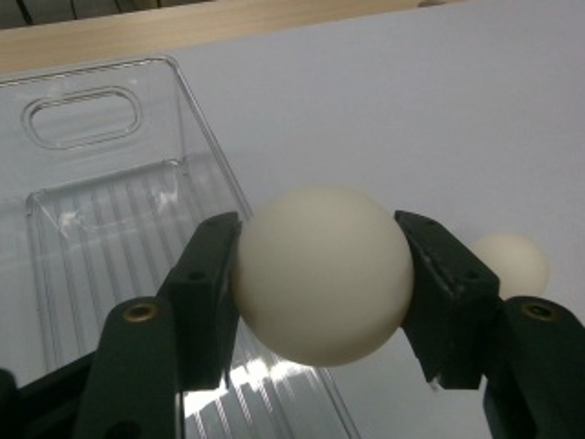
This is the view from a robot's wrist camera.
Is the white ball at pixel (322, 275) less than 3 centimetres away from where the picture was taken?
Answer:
no
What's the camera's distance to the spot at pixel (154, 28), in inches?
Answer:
14.5
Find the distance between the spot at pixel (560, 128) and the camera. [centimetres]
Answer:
31.9
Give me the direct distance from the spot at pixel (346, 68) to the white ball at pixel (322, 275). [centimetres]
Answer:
29.6
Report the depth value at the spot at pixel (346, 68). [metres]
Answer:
0.330
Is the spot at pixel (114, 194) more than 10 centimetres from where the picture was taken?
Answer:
yes
